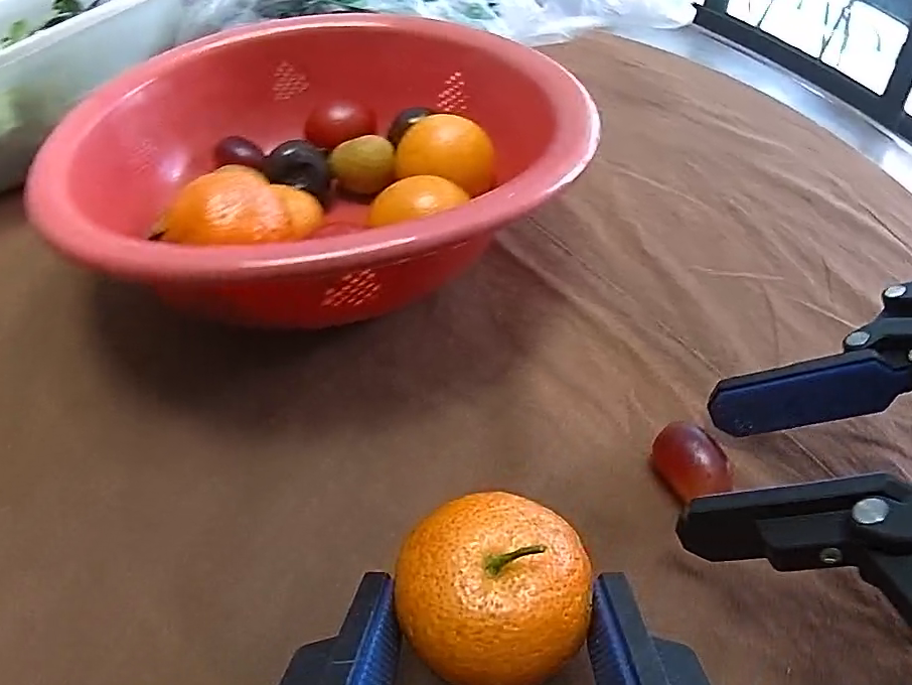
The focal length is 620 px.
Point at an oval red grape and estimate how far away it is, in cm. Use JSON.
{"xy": [688, 458], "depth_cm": 16.2}
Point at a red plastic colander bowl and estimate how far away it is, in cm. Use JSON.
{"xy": [122, 154], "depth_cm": 18.9}
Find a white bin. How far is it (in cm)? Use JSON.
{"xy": [27, 77], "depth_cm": 18.3}
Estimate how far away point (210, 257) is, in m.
0.126
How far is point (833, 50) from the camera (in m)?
1.733
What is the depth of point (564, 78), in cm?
20.4
